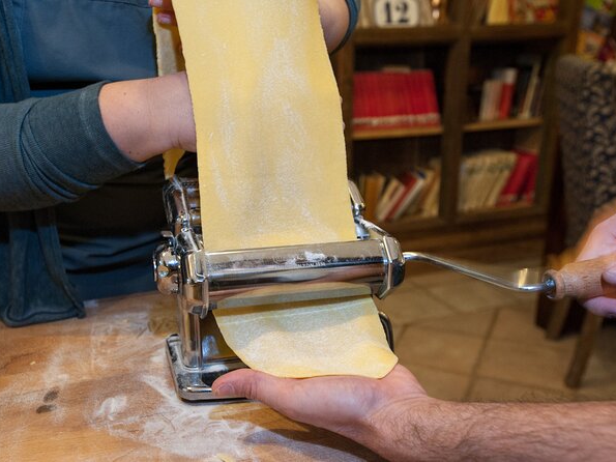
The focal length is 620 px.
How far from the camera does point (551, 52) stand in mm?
2811

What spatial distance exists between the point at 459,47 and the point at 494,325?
1.14 m

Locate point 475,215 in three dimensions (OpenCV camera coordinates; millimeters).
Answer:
(770, -69, 2863)

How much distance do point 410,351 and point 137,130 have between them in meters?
1.67

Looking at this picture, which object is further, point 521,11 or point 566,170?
point 521,11

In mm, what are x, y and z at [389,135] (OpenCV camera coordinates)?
(349, -408, 2659)

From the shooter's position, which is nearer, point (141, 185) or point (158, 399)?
point (158, 399)

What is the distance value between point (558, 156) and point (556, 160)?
0.06 feet

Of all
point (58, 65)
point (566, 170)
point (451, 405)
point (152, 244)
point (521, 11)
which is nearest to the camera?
point (451, 405)

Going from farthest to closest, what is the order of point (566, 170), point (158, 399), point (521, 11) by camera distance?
point (521, 11)
point (566, 170)
point (158, 399)

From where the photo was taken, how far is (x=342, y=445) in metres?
0.61

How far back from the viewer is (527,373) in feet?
6.75

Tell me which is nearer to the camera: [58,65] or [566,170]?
[58,65]

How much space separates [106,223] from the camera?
96 centimetres

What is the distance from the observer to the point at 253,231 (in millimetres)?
676

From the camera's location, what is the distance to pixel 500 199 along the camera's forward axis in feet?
9.81

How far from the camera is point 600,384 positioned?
2003mm

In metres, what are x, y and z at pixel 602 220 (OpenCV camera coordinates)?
(0.45, -0.02, 0.95)

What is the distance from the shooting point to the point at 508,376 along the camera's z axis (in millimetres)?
2033

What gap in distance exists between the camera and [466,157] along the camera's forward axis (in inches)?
114

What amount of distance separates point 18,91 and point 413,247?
2.17 m

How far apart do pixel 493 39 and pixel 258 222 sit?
2.27 meters

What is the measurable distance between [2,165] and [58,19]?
247 millimetres
